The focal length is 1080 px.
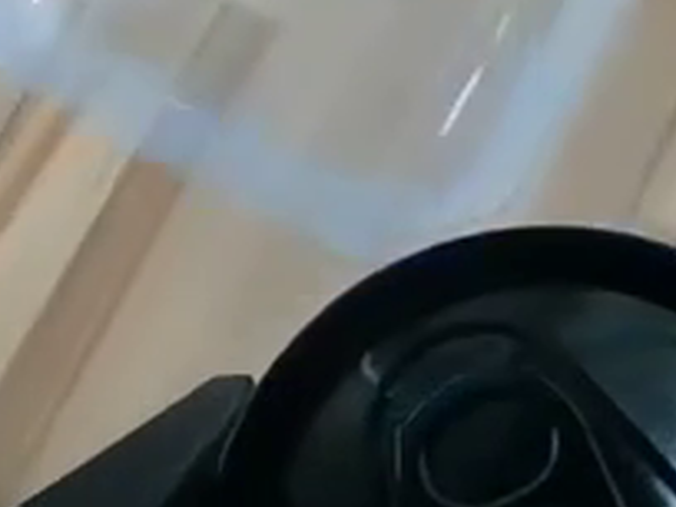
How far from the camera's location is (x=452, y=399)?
0.263ft

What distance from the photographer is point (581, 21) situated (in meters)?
0.383

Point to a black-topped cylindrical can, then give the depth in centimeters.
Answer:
[538, 502], 7.7 centimeters

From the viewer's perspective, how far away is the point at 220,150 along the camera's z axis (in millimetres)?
386

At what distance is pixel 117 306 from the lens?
0.380 meters

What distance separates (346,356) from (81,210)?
0.316 m

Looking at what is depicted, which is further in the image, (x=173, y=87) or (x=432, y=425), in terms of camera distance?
(x=173, y=87)

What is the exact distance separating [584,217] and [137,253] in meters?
0.156

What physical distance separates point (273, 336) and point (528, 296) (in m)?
0.292

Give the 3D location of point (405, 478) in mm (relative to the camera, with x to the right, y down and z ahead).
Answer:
(5, 17, 80)

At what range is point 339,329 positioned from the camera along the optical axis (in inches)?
3.38

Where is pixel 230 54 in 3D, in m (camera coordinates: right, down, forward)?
(-0.038, -0.072, 0.392)

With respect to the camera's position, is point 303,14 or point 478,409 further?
point 303,14

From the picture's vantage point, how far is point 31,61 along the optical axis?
1.310 feet

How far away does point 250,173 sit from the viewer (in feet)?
1.258

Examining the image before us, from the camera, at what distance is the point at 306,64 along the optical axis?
38.9 centimetres

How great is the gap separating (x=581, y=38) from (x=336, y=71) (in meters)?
0.089
